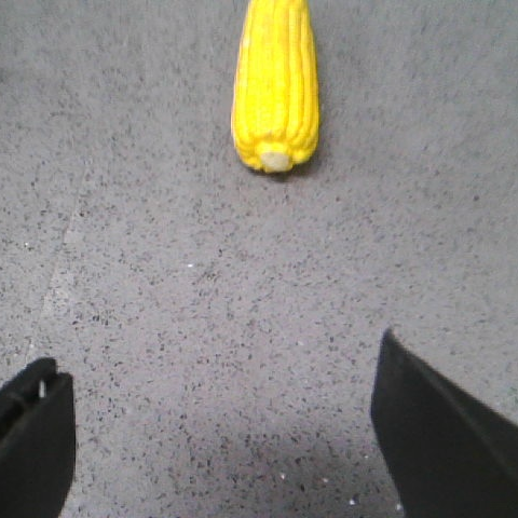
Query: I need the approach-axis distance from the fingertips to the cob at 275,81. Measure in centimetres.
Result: approximately 22.6 cm
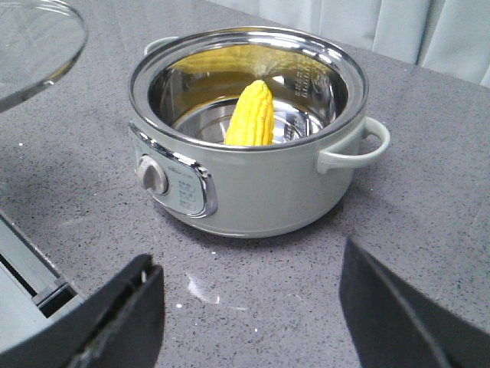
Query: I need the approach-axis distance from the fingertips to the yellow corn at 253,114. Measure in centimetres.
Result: approximately 30.3 cm
